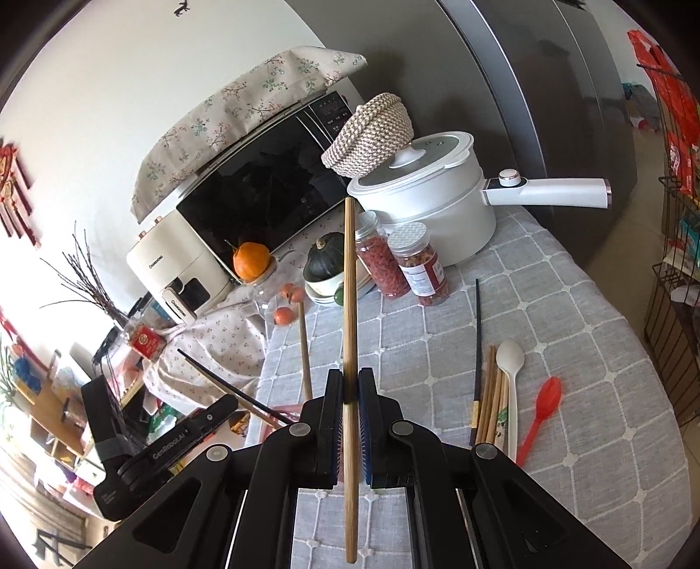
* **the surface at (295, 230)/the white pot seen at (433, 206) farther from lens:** The surface at (295, 230).
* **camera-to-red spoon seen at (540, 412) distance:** 21.1 cm.
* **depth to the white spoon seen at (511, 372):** 25.6 cm.
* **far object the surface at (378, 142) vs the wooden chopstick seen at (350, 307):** The surface at (378, 142).
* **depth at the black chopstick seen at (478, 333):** 32.4 cm.
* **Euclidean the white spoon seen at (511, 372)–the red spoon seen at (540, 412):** 5.9 cm.
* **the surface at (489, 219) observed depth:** 39.1 cm.
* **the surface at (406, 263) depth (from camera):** 36.2 cm.
